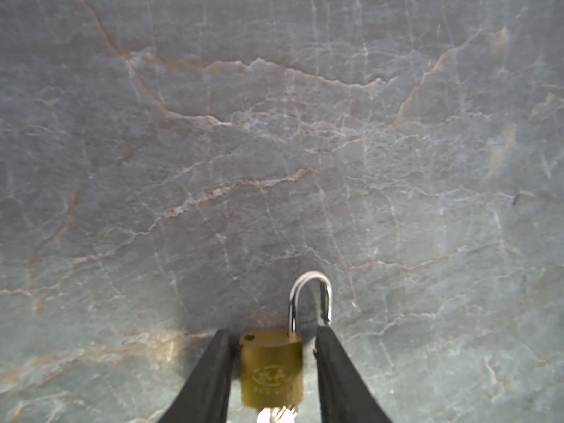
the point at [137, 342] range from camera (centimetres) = 9.2
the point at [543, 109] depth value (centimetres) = 11.4
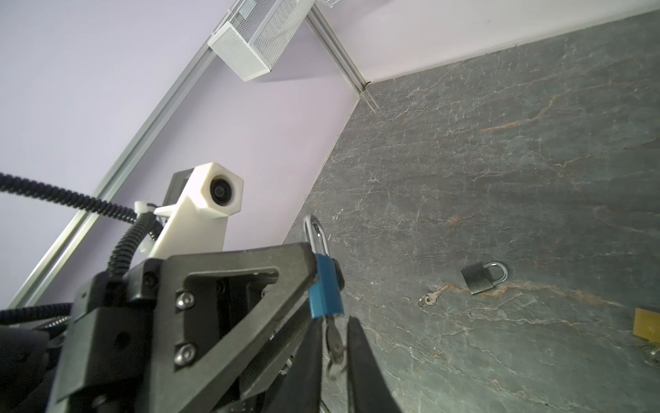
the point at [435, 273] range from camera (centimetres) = 36.0
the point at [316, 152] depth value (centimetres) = 74.8
